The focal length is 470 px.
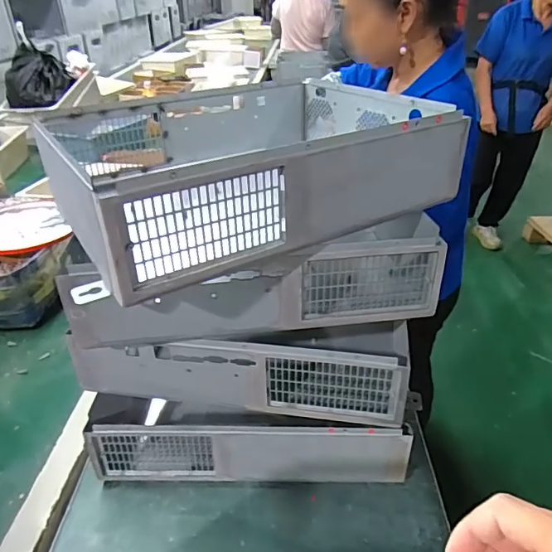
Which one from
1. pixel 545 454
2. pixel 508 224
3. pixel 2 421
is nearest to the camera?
pixel 2 421

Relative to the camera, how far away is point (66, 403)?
754 mm

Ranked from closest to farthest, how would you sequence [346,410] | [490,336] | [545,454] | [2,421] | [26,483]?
[346,410] < [26,483] < [2,421] < [545,454] < [490,336]

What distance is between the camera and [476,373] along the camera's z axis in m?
1.716

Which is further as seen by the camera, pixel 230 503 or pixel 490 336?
pixel 490 336

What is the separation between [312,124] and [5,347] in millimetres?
711

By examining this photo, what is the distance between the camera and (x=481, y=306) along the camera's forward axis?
199.1cm

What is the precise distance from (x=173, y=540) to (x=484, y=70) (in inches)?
83.14

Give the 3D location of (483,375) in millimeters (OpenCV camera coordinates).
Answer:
(760, 366, 1704)

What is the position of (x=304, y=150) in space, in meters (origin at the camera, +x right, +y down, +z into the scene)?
(0.026, -0.114, 0.423)

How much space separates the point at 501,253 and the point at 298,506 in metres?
2.179

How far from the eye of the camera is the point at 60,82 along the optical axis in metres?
1.685

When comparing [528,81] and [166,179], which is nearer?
[166,179]

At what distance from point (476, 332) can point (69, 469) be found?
5.312 feet

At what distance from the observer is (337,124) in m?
0.705

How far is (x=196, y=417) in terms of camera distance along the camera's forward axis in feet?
2.480

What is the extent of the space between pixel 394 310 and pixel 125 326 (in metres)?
0.310

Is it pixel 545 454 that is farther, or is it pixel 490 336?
pixel 490 336

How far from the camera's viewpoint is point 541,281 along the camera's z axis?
2227 millimetres

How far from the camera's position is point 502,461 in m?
1.528

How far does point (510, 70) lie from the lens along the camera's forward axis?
76.12 inches

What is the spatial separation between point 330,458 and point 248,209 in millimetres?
358

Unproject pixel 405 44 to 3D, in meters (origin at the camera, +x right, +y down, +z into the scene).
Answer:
(0.221, -0.394, 0.792)
